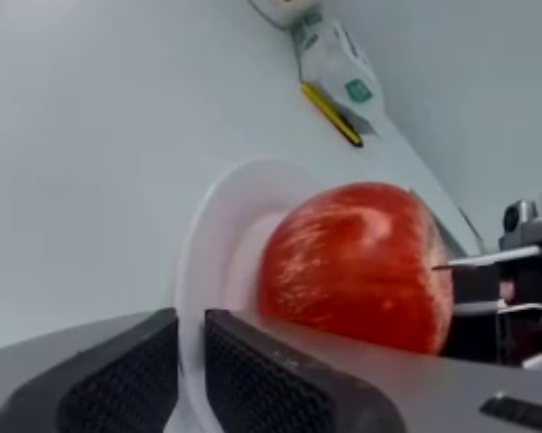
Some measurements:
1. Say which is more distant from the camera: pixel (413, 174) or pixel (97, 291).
pixel (413, 174)
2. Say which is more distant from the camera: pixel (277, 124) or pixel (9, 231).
pixel (277, 124)
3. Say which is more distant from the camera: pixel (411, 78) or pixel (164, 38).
pixel (411, 78)
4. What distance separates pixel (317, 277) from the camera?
0.131 m
